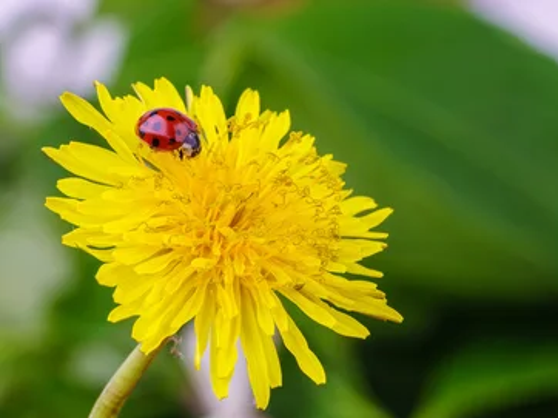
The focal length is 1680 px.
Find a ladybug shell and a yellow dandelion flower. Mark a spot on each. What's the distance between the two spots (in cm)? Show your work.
Ladybug shell: pixel (165, 128), depth ≈ 17.8 cm
Yellow dandelion flower: pixel (221, 230), depth ≈ 17.5 cm
Gap in the image plane ≈ 1.3 cm
Depth gap = 17.8 − 17.5 = 0.3 cm
Total distance = √(gap in the image plane² + depth gap²) = √(1.3² + 0.3²) = 1.3 cm
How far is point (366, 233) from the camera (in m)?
0.176
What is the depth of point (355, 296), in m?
0.169
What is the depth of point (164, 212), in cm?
17.4
